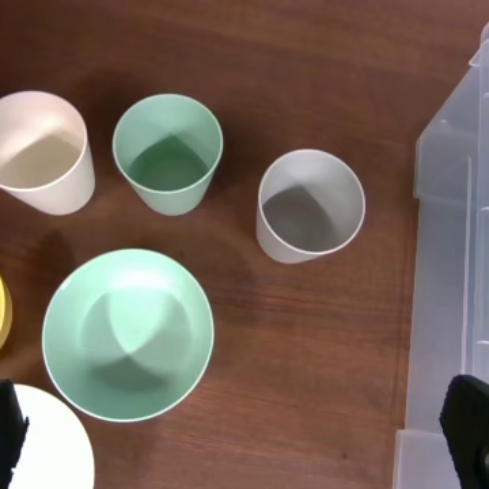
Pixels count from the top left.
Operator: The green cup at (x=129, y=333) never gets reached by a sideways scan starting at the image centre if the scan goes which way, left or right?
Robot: right
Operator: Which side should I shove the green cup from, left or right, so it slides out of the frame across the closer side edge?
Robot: right
